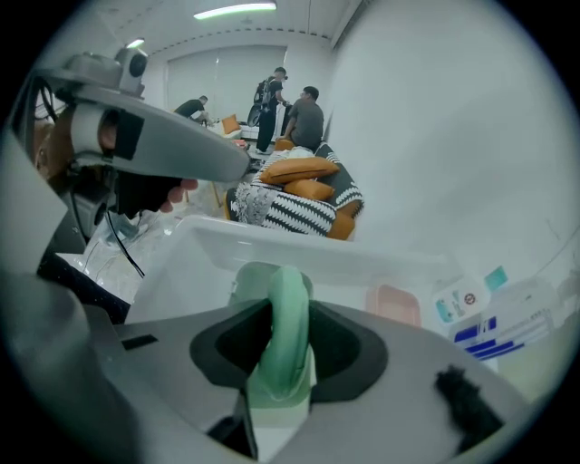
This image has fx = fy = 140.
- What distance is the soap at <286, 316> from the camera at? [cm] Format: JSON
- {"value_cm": 9.3}
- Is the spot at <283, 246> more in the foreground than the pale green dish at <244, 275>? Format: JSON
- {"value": false}
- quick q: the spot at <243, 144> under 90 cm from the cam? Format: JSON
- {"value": false}
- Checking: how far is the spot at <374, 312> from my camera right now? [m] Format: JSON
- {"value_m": 0.129}
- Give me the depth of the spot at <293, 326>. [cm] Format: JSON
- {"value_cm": 9.0}
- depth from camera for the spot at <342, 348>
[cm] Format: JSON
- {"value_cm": 6.1}
